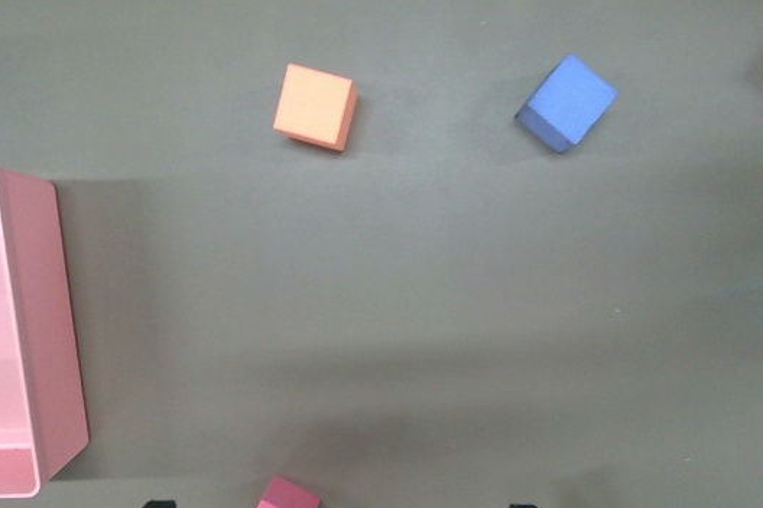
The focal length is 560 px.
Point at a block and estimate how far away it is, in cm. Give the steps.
Position in the image: (572, 97)
Edges: (540, 137), (594, 72)
Apparent span = √((594 − 540)² + (137 − 72)²) = 85 px
Real span ≈ 7.4 cm
Depth = focal length × real span / apparent span = 560 × 7.4 / 85 = 48.8 cm
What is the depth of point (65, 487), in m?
0.645
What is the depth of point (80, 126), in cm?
58.3
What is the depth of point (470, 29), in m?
0.552
